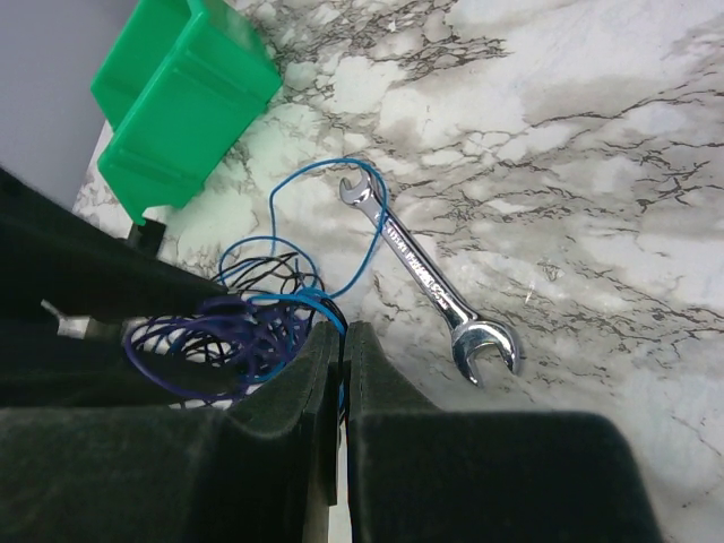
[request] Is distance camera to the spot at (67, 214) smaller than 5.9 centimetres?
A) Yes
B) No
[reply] B)
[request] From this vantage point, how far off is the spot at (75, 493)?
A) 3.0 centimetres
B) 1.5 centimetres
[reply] A)
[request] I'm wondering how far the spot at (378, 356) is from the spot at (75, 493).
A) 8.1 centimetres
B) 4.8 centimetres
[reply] A)
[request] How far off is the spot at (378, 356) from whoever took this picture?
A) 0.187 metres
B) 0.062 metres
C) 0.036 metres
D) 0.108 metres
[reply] D)
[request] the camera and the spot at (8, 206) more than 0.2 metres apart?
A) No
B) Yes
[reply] A)
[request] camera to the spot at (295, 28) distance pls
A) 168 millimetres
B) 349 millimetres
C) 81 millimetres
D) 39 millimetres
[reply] B)
